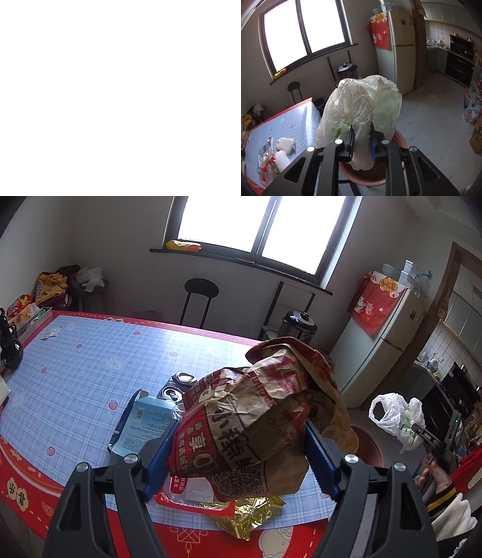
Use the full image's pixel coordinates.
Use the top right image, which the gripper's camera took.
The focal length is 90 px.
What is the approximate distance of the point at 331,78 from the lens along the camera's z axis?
1454 millimetres

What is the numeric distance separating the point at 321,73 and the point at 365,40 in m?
0.900

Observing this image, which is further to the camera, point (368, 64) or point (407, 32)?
point (368, 64)

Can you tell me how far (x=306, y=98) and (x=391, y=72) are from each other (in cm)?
143.1

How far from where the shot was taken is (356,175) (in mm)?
249

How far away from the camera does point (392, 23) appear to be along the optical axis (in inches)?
30.73

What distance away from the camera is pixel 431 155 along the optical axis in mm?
670

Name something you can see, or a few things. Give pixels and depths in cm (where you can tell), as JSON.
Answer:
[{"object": "reddish-brown basin", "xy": [399, 138], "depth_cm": 31.1}, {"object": "white plastic bag", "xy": [361, 108], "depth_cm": 10.4}, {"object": "snack packet", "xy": [265, 162]}, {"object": "tiled floor", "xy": [436, 120], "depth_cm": 97.9}]

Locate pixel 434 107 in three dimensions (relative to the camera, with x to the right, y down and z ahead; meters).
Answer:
(1.202, 0.115, 1.167)

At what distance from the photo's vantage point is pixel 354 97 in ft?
0.365

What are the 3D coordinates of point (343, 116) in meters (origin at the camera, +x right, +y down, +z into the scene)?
(-0.022, 0.021, 0.116)

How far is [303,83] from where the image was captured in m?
1.244

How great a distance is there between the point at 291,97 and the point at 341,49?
3.699 feet

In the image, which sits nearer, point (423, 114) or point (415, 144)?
point (415, 144)

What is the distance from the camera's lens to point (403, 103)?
1396mm

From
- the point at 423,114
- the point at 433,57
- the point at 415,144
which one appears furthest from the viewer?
the point at 433,57

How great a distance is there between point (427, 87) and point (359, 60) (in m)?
1.500

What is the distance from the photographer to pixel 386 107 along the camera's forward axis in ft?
0.410
